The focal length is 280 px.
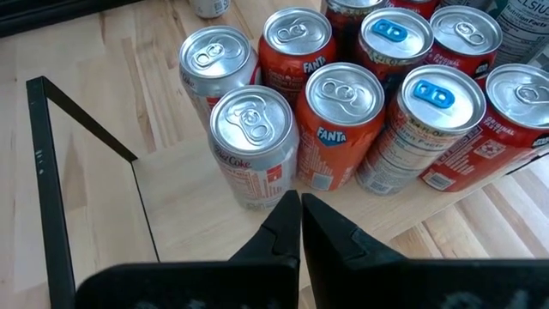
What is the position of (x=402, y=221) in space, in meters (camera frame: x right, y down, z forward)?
(0.122, 0.066, 0.275)

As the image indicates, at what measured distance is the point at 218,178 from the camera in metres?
0.297

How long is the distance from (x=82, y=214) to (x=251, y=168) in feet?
0.888

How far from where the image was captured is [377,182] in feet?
0.844

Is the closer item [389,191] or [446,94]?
[446,94]

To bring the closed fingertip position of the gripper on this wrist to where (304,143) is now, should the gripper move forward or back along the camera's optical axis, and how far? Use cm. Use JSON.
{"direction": "forward", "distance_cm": 10.4}

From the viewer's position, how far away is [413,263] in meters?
0.036

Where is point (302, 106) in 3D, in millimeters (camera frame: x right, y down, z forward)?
(16, -34, 195)

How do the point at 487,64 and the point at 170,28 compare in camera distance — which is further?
the point at 170,28

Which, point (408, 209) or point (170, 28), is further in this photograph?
point (170, 28)

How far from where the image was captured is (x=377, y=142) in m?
0.223

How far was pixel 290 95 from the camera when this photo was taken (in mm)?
235

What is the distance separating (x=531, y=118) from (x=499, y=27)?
0.090 metres

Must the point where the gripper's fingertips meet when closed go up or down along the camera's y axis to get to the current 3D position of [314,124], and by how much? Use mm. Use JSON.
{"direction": "up", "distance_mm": 39}

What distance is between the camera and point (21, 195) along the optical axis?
13.39 inches

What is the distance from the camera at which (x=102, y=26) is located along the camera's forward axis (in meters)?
0.471

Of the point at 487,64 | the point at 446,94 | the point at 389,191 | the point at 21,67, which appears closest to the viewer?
the point at 446,94

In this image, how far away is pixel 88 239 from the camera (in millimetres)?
315

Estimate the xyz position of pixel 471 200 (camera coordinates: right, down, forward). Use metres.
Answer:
(0.227, 0.054, 0.328)

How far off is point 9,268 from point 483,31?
1.690 ft

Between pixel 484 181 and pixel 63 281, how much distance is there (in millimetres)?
352

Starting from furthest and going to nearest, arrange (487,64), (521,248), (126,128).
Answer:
(126,128)
(521,248)
(487,64)

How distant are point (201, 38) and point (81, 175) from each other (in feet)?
0.855

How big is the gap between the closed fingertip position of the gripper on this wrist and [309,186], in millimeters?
182

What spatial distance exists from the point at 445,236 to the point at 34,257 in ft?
1.514

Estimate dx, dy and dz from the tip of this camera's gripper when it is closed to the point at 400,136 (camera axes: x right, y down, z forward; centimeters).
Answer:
(7.3, -3.1, 8.4)

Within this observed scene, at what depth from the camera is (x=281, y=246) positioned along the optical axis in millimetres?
63
